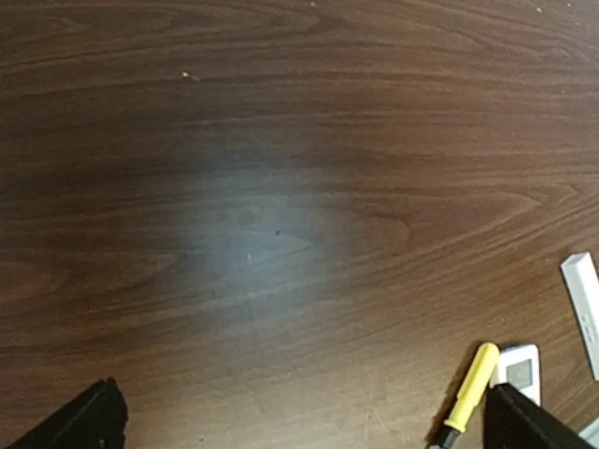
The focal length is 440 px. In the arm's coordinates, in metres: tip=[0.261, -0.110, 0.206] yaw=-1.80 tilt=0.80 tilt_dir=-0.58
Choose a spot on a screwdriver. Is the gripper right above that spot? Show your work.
Screwdriver: pixel (486, 361)
Where the gripper would land: (201, 353)
Gap right in the image ~ 0.234 m
Gap up in the image ~ -0.015 m
Image right, in the arm's axes = (cos(yaw), sin(yaw)) = (cos(-1.80), sin(-1.80)) = (-0.227, -0.974)
Image up, in the arm's axes = (-sin(yaw), cos(yaw)) = (0.974, -0.227)
Move = gap right * image right + gap up * image up = 0.234 * (-0.227, -0.974) + (-0.015) * (0.974, -0.227) = (-0.068, -0.225) m
Target = tip + move = (0.261, -0.110) + (-0.068, -0.225) = (0.193, -0.335) m
Length of the move = sqrt((-0.068)**2 + (-0.225)**2) = 0.235 m
Lined up (within 0.02 m)? 0.235 >= 0.02, so no
